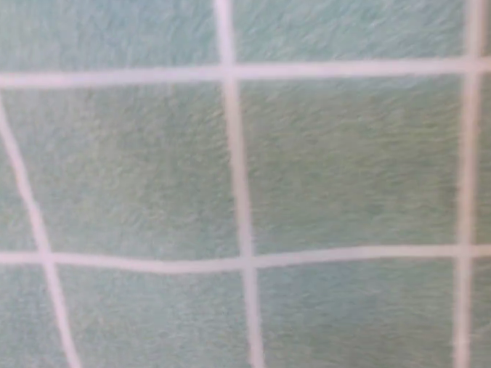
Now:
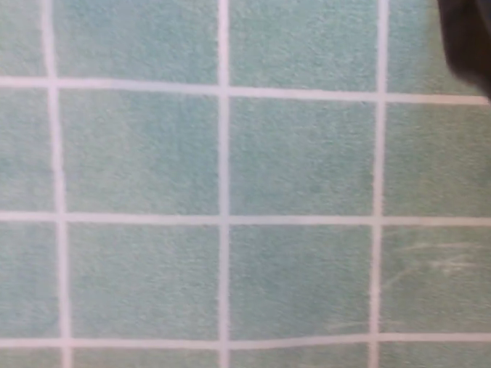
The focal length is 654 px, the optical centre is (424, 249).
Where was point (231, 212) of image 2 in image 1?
[256, 250]
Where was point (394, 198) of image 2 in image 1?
[490, 219]
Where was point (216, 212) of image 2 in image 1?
[235, 252]
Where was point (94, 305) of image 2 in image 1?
[107, 362]
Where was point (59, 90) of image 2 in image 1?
[5, 94]
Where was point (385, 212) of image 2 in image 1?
[476, 239]
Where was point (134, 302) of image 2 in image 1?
[153, 358]
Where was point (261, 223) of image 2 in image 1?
[299, 261]
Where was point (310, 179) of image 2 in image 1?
[362, 199]
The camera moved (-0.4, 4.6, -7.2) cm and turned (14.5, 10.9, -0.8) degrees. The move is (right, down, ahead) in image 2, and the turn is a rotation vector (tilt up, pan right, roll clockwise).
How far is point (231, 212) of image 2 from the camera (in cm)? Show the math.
In image 1: (256, 250)
Lens distortion: small
With the camera's turn undone = (256, 250) rotated by (-14.5, -10.9, 0.8) degrees = (104, 422)
Parallax in y = 422 − 212 = 210 px
Pixels from centre = 422 − 249 = 173 px
Depth = (focal length × move down − pixels from centre × move ahead) ÷ parallax = (654 × 4.6 − 173 × (-7.2)) ÷ 210 = (3008.4 − (-1245.6)) ÷ 210 = 4254 ÷ 210 = 20.3 cm
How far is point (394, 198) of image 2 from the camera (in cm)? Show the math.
In image 1: (490, 219)
Lens distortion: small
With the camera's turn undone = (490, 219) rotated by (-14.5, -10.9, 0.8) degrees = (364, 387)
Parallax in y = 387 − 198 = 189 px
Pixels from centre = 387 − 249 = 138 px
Depth = (focal length × move down − pixels from centre × move ahead) ÷ parallax = (654 × 4.6 − 138 × (-7.2)) ÷ 189 = (3008.4 − (-993.6)) ÷ 189 = 4002 ÷ 189 = 21.2 cm
